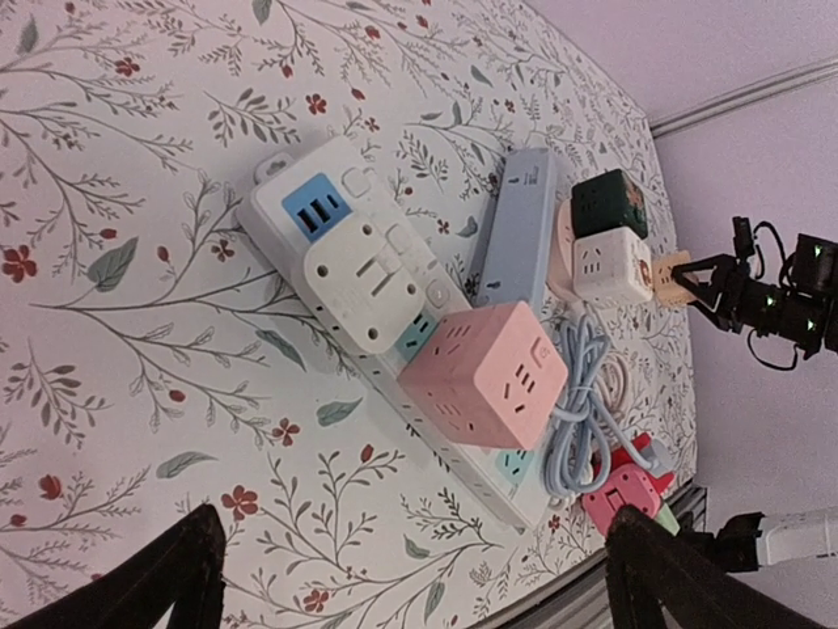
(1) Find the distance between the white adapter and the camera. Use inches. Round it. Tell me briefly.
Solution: 9 inches.
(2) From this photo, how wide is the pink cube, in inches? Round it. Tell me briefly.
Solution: The pink cube: about 3 inches.
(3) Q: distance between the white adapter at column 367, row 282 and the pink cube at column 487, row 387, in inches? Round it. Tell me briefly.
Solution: Approximately 3 inches.
